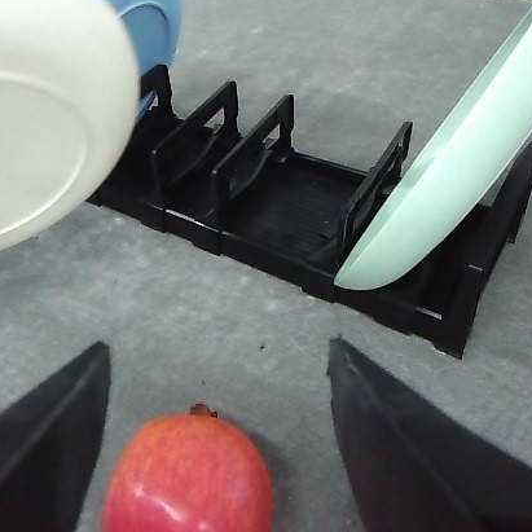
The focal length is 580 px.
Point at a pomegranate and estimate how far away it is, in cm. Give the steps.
Position in the image: (187, 474)
Edges: (115, 467), (267, 467)
Size in pixels = 267 - 115 = 152 px
Actual size ≈ 6.9 cm
Depth = focal length · actual size / size in pixels = 580 · 6.9 / 152 = 26.3 cm
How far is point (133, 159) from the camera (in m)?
0.49
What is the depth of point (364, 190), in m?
0.36
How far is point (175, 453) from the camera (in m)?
0.25
